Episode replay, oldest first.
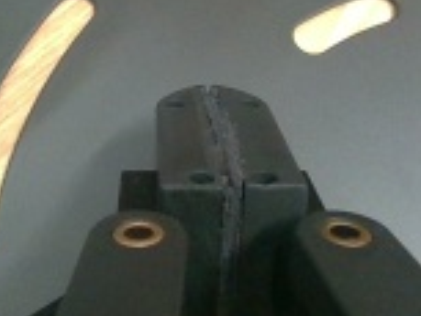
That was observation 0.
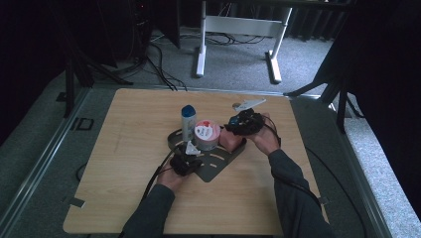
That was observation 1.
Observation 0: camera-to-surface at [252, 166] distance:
8 centimetres
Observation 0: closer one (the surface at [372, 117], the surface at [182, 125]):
the surface at [182, 125]
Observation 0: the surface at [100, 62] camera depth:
12 centimetres
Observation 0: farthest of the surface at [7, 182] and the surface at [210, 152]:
the surface at [7, 182]
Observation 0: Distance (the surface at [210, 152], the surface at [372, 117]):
5 centimetres
